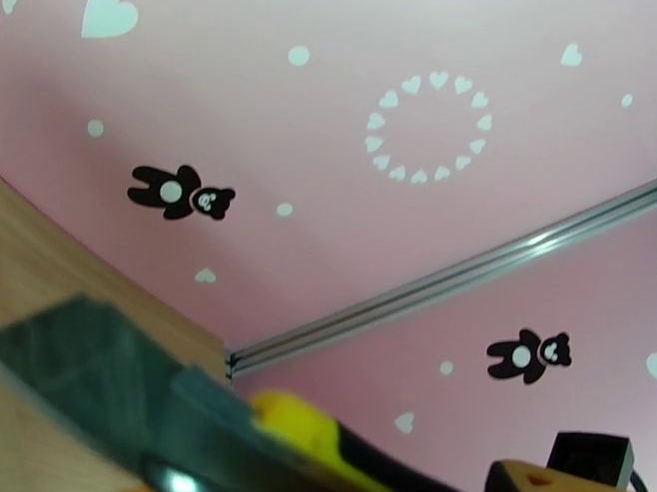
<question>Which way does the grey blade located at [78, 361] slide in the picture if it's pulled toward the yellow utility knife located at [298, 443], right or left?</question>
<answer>right</answer>
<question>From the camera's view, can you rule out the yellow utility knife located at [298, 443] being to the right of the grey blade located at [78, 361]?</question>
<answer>no</answer>
